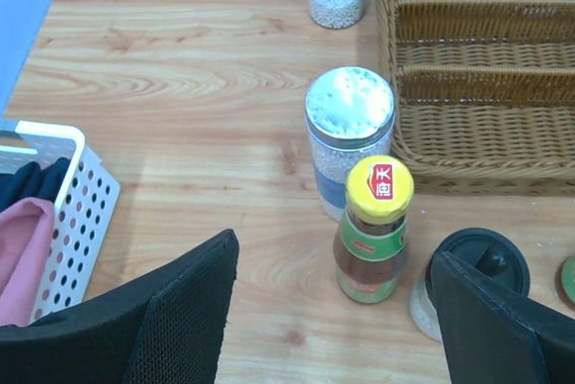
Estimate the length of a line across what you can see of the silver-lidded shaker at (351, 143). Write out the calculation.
Actual size ≈ 5.3 cm
Edge pixels: (310, 143), (390, 143)
Size in the image = 390 - 310 = 80 px
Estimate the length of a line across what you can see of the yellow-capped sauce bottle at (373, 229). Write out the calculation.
Actual size ≈ 3.7 cm
Edge pixels: (339, 226), (406, 232)
Size in the image = sqrt((406 - 339)^2 + (232 - 226)^2) = 67 px
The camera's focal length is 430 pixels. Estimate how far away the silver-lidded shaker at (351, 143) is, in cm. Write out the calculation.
Distance = focal length * actual size / size in the image = 430 * 5.3 / 80 = 28.5 cm
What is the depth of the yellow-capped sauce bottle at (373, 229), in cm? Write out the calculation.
Distance = focal length * actual size / size in the image = 430 * 3.7 / 67 = 23.7 cm
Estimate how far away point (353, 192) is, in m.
0.203
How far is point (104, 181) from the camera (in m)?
0.389
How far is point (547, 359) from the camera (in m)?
0.072
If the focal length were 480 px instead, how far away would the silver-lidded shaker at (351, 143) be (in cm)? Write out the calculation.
Distance = focal length * actual size / size in the image = 480 * 5.3 / 80 = 31.8 cm
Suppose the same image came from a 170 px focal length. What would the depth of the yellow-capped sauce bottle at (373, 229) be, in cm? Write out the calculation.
Distance = focal length * actual size / size in the image = 170 * 3.7 / 67 = 9.4 cm
